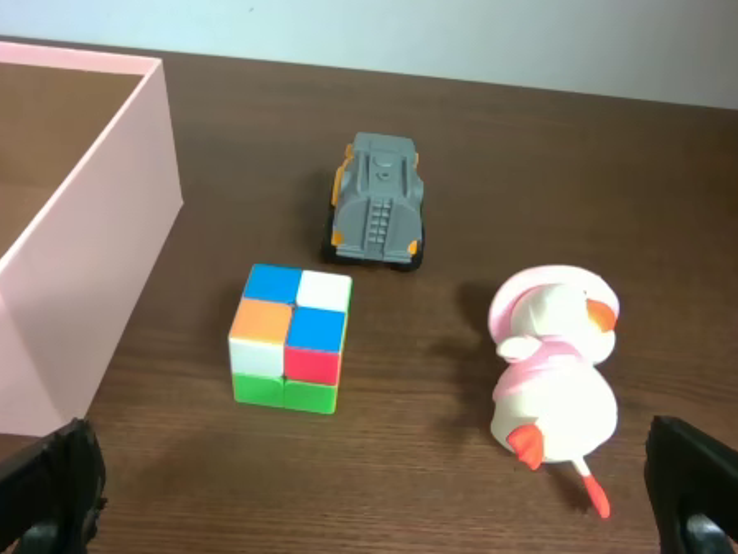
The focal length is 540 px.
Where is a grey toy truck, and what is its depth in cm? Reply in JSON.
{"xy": [381, 203], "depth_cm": 29.5}
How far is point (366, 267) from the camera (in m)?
0.349
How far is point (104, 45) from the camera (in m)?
0.573
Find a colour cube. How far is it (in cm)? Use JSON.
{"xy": [294, 335], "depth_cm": 23.7}
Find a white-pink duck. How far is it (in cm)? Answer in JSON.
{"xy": [554, 370], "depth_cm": 24.0}
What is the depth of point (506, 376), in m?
0.249
